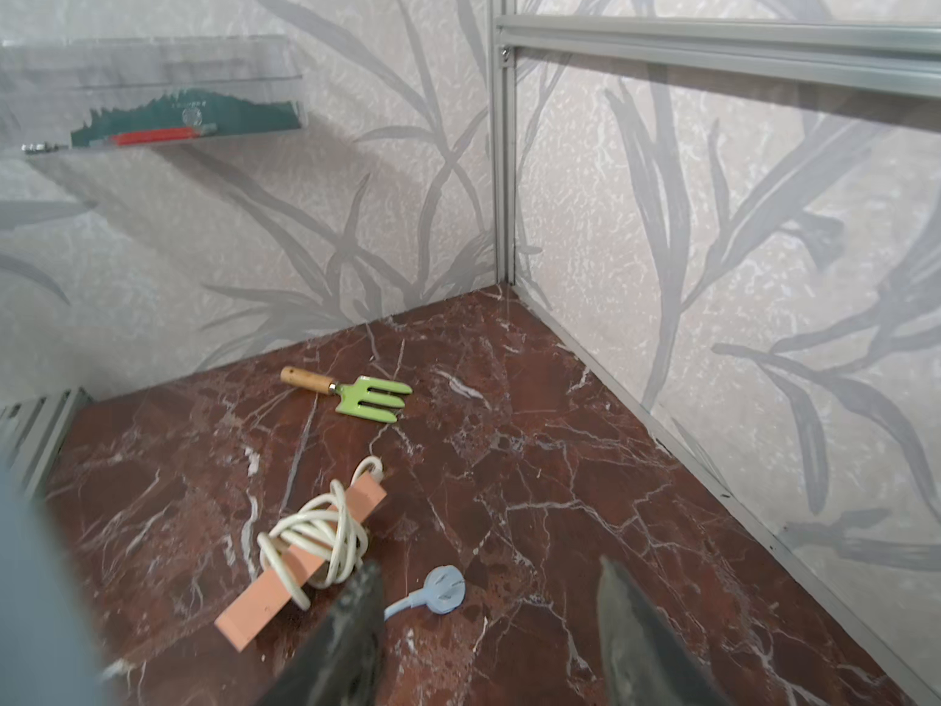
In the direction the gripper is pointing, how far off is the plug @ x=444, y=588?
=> It's 7.5 in.
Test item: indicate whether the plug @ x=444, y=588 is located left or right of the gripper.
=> Left.
